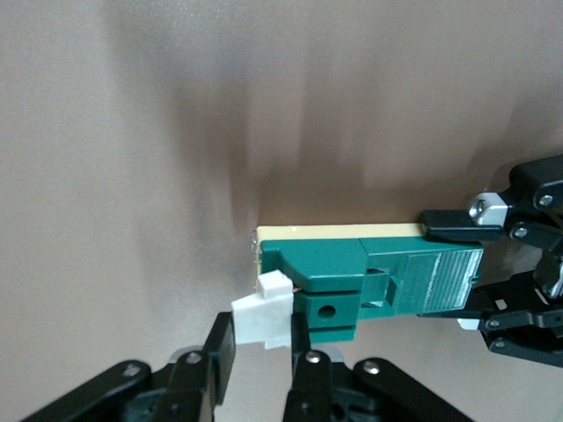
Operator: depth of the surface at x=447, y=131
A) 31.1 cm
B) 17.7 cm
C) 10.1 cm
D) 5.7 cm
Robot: B) 17.7 cm
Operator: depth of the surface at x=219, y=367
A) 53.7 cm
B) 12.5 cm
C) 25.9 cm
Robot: B) 12.5 cm
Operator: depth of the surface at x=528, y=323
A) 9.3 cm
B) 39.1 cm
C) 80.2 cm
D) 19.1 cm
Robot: D) 19.1 cm
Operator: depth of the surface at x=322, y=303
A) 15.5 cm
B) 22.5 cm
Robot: A) 15.5 cm
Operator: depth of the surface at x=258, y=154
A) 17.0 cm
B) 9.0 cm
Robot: A) 17.0 cm
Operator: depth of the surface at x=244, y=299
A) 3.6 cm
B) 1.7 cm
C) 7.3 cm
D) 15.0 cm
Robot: D) 15.0 cm
